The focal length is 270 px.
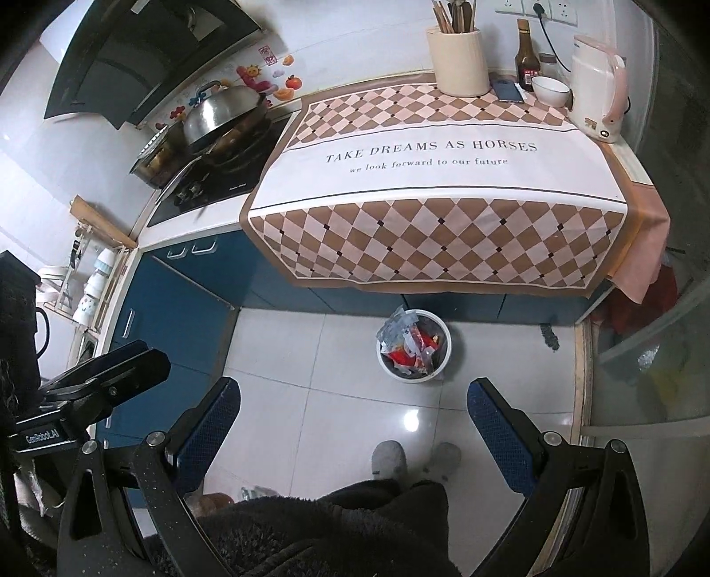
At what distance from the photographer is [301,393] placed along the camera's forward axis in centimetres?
123.5

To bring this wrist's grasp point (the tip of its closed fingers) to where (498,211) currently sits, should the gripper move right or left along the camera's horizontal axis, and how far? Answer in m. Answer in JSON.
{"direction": "right", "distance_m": 0.259}

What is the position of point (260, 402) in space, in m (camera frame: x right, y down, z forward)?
(-0.483, 0.516, 1.289)

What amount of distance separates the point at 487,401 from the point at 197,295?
1.452 m

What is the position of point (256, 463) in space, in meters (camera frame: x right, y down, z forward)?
(-0.494, 0.818, 1.154)

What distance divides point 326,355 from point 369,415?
348 millimetres

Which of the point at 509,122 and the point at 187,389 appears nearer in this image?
the point at 509,122

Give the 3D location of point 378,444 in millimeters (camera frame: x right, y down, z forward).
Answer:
(99, 586, 1024)

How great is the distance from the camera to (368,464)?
0.999 meters

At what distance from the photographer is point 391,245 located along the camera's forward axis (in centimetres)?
59.0

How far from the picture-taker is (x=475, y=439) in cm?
90.0

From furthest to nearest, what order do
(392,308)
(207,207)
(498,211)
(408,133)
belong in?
(392,308), (207,207), (408,133), (498,211)

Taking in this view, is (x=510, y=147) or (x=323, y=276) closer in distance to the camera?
(x=510, y=147)

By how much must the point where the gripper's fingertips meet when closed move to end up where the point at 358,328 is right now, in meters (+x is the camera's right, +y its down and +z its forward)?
(0.017, 0.087, 1.138)

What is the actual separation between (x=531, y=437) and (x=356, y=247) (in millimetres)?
578

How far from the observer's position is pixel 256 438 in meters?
1.212

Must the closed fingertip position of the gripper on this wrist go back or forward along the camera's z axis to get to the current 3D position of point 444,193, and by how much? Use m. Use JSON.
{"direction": "forward", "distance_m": 0.310}

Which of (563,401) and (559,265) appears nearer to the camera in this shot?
(559,265)

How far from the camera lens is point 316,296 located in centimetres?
108.6

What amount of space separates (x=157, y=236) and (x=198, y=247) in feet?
0.823

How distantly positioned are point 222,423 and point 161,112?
1.451 m

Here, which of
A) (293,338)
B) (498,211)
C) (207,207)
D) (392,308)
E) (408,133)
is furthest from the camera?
(293,338)

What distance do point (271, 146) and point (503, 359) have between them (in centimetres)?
115.8

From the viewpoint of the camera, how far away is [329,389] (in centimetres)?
119.6

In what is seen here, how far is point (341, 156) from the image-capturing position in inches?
23.02

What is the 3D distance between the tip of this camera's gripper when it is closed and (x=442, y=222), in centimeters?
44.1

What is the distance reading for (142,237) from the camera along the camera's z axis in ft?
3.077
